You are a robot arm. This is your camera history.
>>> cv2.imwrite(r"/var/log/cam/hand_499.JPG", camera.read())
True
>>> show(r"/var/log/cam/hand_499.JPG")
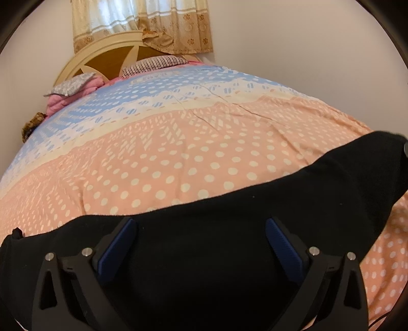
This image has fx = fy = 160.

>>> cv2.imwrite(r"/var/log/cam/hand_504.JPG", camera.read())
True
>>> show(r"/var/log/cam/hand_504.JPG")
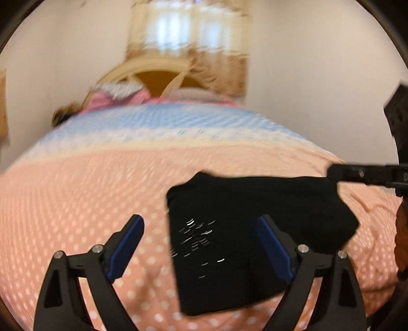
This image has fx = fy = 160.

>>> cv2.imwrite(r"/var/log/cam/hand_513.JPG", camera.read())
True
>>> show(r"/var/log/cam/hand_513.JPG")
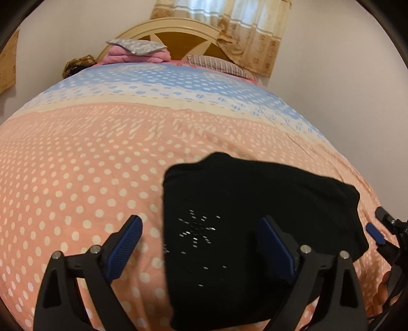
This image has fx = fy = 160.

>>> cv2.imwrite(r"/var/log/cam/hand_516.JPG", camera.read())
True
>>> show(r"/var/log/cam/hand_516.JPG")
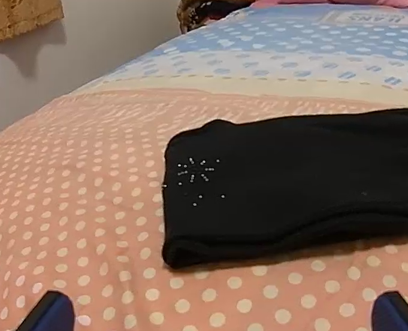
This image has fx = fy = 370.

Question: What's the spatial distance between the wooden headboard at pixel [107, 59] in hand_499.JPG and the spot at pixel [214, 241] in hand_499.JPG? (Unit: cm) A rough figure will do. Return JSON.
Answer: {"estimate_cm": 166}

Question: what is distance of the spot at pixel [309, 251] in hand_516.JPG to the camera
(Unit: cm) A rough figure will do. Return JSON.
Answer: {"estimate_cm": 21}

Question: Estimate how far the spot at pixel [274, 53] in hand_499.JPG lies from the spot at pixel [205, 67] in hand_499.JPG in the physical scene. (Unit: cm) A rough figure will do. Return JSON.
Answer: {"estimate_cm": 79}

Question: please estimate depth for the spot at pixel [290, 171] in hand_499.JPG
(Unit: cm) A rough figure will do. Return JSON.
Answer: {"estimate_cm": 14}

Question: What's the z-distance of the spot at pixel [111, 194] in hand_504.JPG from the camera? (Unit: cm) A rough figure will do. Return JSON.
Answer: {"estimate_cm": 25}

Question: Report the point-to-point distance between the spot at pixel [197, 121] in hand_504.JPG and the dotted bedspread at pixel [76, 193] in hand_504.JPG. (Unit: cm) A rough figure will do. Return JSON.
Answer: {"estimate_cm": 60}

